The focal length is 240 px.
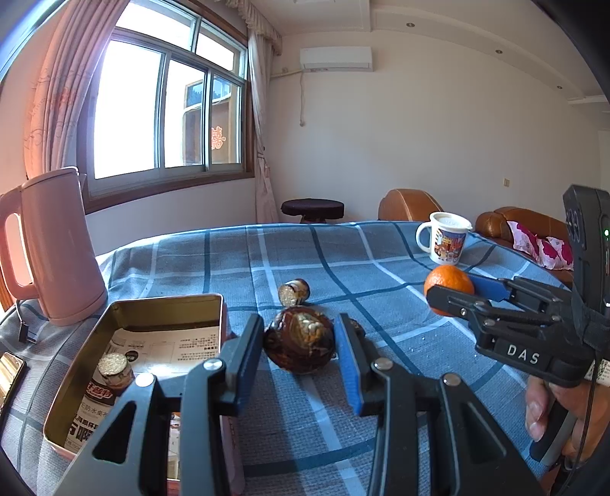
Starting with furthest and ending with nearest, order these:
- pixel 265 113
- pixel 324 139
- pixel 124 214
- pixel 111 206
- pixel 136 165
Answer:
pixel 324 139
pixel 265 113
pixel 136 165
pixel 124 214
pixel 111 206

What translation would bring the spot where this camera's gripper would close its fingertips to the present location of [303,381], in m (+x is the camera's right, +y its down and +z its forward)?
(0.005, 0.074, 0.061)

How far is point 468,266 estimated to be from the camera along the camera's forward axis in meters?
0.409

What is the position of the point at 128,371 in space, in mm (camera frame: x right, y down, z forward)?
(-153, 99, 151)

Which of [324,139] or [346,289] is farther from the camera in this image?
[324,139]

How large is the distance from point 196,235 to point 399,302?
0.374 metres

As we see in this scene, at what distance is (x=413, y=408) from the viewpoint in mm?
53

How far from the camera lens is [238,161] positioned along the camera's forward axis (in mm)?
2127

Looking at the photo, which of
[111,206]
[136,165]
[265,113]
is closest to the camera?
[111,206]

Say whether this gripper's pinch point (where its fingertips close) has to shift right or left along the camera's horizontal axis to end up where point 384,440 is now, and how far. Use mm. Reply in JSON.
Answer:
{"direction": "right", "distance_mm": 23}

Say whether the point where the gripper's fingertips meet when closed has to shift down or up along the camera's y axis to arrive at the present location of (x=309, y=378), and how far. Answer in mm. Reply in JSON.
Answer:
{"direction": "down", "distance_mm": 73}

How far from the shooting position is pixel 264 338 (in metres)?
0.116

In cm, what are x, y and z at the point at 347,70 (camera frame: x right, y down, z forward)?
(53.4, -208.9, 187.6)

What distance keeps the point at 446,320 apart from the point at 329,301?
167mm

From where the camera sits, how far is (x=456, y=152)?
6.321 feet

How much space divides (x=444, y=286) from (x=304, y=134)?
2.561 metres

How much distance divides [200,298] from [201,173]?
1.673 metres

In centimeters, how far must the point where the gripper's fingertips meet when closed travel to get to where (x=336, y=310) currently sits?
17.9

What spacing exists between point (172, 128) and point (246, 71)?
121.9 centimetres

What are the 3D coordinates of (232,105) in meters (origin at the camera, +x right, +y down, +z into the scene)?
(-0.654, -1.545, 1.886)

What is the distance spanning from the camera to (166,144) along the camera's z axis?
48.69 inches

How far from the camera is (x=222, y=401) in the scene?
2.52 inches

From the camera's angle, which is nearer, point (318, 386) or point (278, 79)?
point (318, 386)

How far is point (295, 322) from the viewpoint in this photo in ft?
0.387

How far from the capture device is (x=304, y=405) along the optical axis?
166mm

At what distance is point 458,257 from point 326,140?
2.249 meters

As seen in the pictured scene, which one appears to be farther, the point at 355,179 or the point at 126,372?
the point at 355,179
